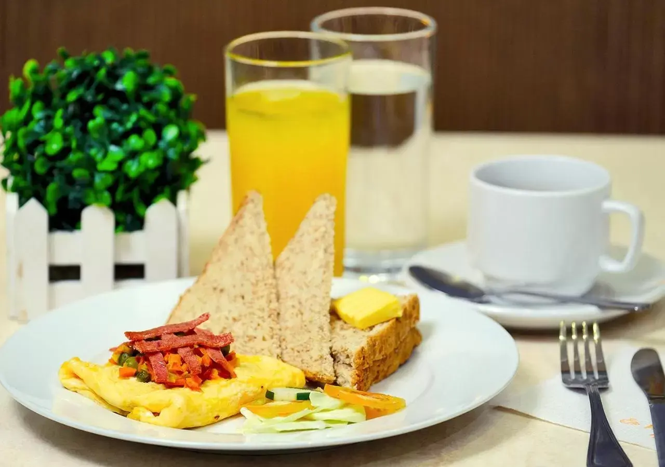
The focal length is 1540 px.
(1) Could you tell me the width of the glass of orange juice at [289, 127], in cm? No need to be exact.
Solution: Best guess: 7 cm.
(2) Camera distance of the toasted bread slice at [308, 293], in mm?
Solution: 751 mm.
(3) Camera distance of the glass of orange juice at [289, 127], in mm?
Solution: Around 824 mm.
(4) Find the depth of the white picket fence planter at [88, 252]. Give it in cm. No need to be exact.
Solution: Roughly 81 cm from the viewpoint.
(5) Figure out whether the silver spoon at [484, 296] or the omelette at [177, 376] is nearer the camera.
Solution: The closer one is the omelette.
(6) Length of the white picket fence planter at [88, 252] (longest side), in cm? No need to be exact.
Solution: Looks like 10 cm.
